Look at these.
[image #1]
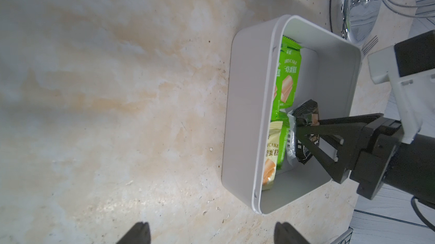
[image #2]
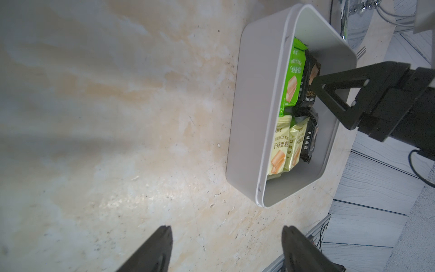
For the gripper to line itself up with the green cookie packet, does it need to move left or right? right
